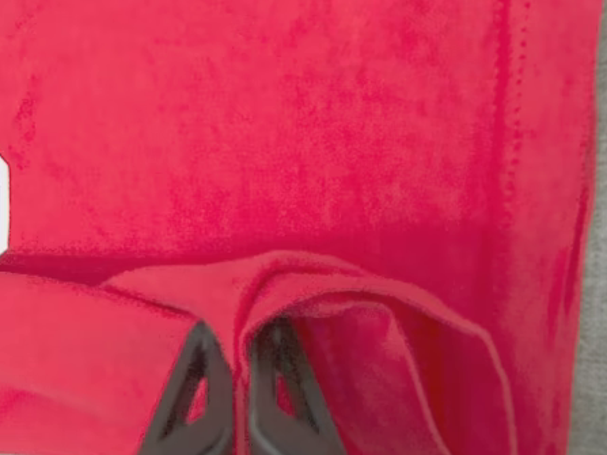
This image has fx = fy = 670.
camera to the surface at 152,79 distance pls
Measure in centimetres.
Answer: Its depth is about 15.6 cm.
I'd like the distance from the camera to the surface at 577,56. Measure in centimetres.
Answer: The camera is 12.5 cm from the surface at 577,56.
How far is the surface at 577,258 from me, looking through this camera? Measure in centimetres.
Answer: That's 12.4 cm.
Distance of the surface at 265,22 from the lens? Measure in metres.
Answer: Maybe 0.146 m.
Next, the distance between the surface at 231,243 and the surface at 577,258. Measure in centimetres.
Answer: roughly 6.8 cm
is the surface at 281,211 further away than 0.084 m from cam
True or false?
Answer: True.
